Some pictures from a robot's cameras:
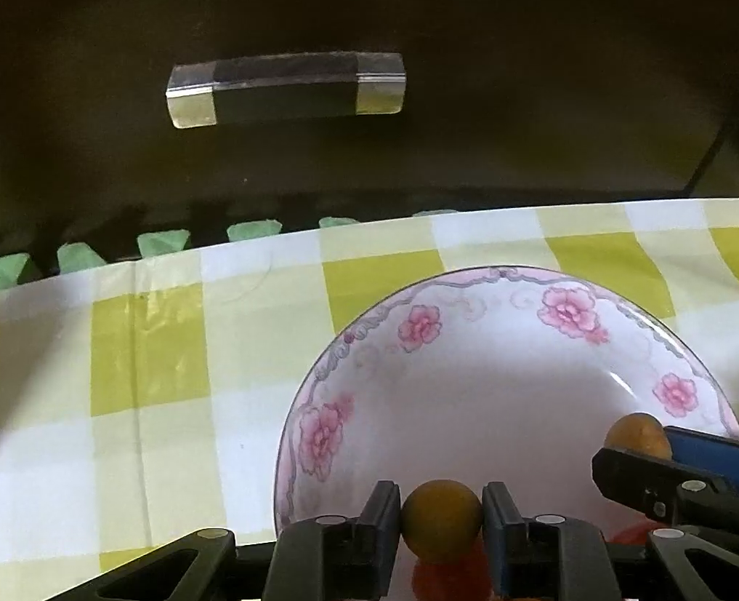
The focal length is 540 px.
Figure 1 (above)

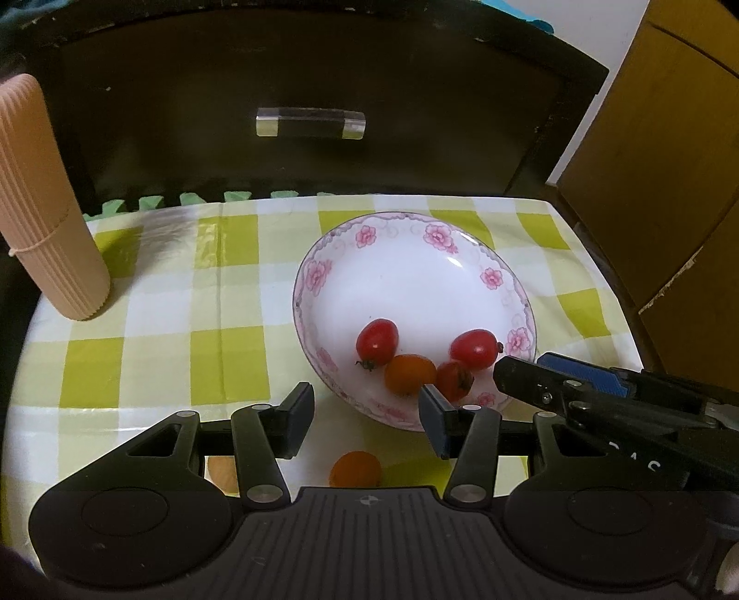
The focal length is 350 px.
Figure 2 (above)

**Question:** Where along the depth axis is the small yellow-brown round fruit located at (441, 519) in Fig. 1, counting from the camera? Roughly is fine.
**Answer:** about 5 inches

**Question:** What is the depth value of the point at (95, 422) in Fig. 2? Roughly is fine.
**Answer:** about 7 inches

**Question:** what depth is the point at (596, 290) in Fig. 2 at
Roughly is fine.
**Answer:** about 12 inches

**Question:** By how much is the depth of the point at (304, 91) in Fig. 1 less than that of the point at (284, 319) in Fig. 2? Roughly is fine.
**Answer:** 2 inches

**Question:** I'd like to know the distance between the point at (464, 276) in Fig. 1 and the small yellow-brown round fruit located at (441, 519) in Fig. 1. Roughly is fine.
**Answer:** about 4 inches

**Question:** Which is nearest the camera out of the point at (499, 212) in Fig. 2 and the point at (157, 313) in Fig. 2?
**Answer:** the point at (157, 313) in Fig. 2

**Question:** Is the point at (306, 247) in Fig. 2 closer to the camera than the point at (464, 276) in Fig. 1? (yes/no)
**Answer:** no

